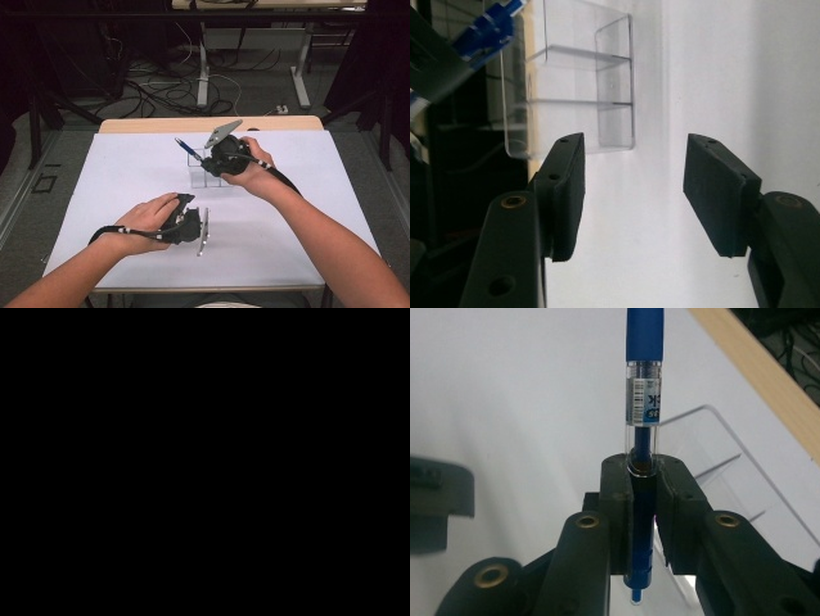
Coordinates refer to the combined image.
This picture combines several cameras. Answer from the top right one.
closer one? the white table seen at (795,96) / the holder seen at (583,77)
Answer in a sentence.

The white table is in front.

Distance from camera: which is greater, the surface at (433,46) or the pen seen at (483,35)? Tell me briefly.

the pen seen at (483,35)

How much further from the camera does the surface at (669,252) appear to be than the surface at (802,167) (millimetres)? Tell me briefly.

Around 88 millimetres, I think.

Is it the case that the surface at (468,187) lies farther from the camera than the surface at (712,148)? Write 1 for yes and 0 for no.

1

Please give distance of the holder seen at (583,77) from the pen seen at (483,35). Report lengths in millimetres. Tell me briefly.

Best guess: 180 millimetres.

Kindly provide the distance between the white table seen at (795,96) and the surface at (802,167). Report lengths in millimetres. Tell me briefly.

Straight line: 41 millimetres.

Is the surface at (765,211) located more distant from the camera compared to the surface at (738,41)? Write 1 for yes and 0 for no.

0

